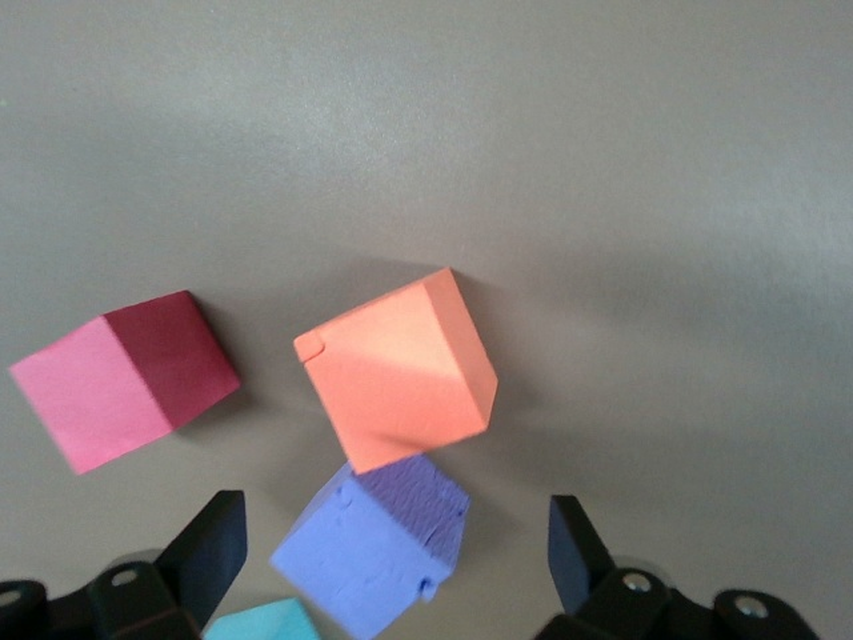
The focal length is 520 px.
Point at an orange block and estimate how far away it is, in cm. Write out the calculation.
Pixel: (401, 372)
Edge pixels: (370, 303), (434, 447)
Apparent size = √((434 − 370)² + (447 − 303)²) = 158 px
Actual size ≈ 6.2 cm
Depth = focal length × actual size ÷ apparent size = 520 × 6.2 ÷ 158 = 20.4 cm
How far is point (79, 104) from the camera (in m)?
0.258
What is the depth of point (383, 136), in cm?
23.8
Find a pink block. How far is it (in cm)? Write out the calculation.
Pixel: (143, 367)
Edge pixels: (93, 321), (159, 437)
Apparent size = √((159 − 93)² + (437 − 321)²) = 133 px
Actual size ≈ 5.7 cm
Depth = focal length × actual size ÷ apparent size = 520 × 5.7 ÷ 133 = 22.3 cm
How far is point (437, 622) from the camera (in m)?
0.297
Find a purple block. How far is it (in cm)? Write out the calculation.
Pixel: (375, 543)
Edge pixels: (320, 607), (438, 472)
Apparent size = √((438 − 320)² + (607 − 472)²) = 179 px
Actual size ≈ 8.3 cm
Depth = focal length × actual size ÷ apparent size = 520 × 8.3 ÷ 179 = 24.1 cm
